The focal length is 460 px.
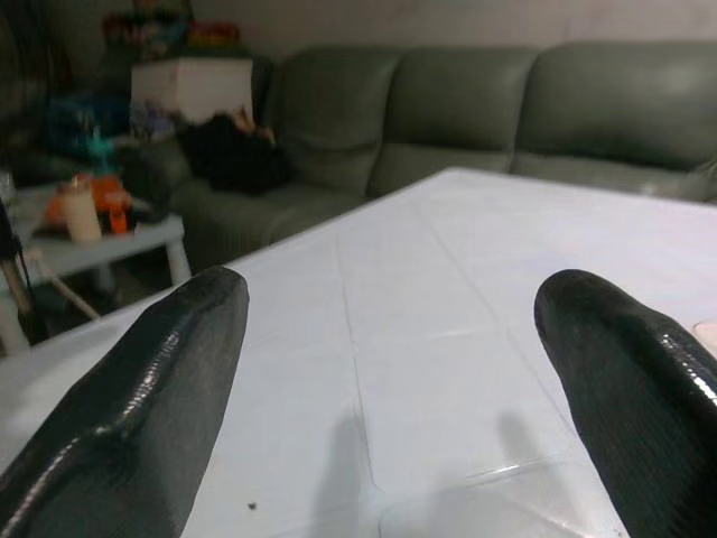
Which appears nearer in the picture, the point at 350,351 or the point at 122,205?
the point at 350,351

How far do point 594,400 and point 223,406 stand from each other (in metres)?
0.07

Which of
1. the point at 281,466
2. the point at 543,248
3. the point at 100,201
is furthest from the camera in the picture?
the point at 100,201

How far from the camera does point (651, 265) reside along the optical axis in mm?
430

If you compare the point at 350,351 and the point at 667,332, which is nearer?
the point at 667,332

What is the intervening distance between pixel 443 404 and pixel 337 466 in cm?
7.1

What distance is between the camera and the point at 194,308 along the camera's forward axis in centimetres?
7.6

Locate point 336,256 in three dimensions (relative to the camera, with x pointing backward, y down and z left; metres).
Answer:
(-0.436, -0.008, 0.021)

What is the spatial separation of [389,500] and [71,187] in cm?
114.8

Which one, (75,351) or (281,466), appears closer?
(281,466)

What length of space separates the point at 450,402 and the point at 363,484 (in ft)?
0.24

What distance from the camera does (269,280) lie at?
1.257 feet

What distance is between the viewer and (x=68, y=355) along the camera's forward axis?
27.8 cm

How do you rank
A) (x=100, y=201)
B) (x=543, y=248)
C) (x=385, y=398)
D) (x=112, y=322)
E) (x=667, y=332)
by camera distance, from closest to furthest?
(x=667, y=332) → (x=385, y=398) → (x=112, y=322) → (x=543, y=248) → (x=100, y=201)

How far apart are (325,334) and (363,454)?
106mm

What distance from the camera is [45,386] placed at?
0.25 meters

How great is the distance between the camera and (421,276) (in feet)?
1.31

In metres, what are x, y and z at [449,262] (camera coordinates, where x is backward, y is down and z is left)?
(-0.428, -0.002, -0.085)

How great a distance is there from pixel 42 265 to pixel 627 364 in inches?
47.40

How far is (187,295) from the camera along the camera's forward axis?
3.17 inches

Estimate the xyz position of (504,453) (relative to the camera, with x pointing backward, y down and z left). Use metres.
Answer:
(-0.220, 0.091, -0.071)

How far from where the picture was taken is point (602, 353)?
0.08 m

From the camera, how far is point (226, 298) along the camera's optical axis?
8.6 centimetres
